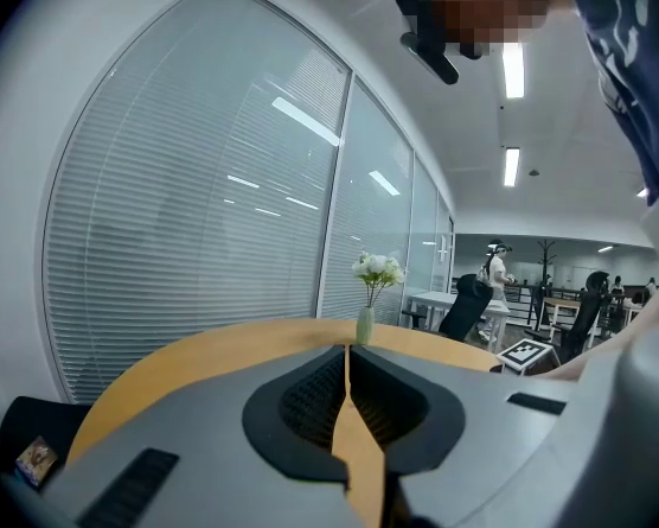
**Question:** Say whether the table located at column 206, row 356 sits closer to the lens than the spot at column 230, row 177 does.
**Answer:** yes

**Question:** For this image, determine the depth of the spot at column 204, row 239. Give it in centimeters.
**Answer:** 54.1 cm

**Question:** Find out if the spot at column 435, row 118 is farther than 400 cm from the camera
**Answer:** no

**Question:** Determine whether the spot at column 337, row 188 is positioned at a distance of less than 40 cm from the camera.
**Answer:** no

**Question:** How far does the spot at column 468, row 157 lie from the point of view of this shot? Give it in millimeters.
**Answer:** 2515 mm

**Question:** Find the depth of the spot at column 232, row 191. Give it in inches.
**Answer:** 23.0 in

